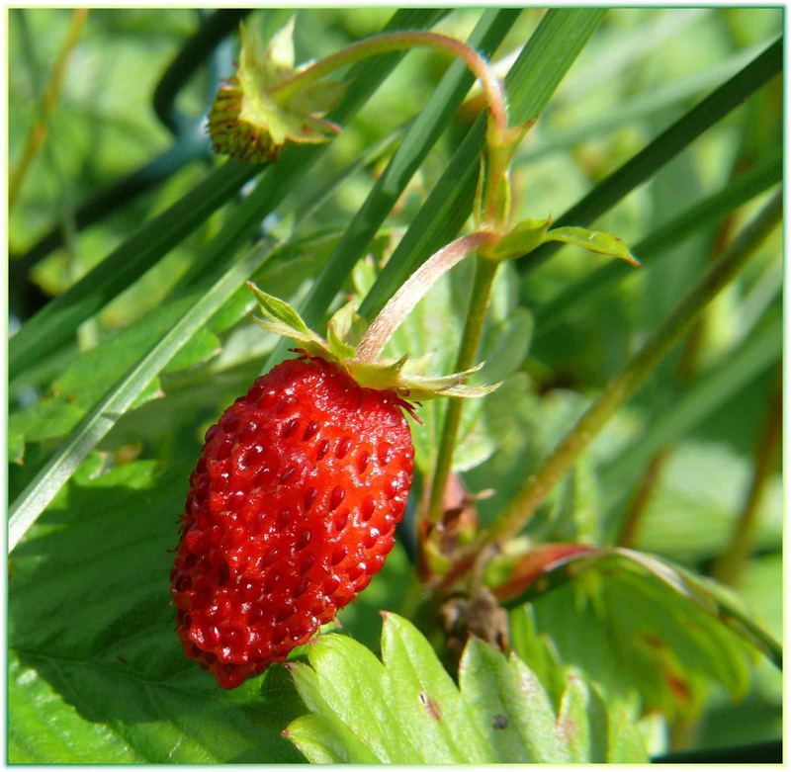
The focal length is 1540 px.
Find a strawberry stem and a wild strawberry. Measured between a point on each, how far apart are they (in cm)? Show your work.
Strawberry stem: pixel (620, 389), depth ≈ 9.2 cm
Wild strawberry: pixel (295, 499), depth ≈ 7.2 cm
Difference across the image ≈ 1.9 cm
Depth difference = 9.2 - 7.2 = 2.0 cm
Straight-line distance = √(difference across the image² + depth difference²) = √(1.9² + 2.0²) = 2.8 cm
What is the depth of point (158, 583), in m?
0.082
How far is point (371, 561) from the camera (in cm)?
7.3
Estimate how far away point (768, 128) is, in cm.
12.6
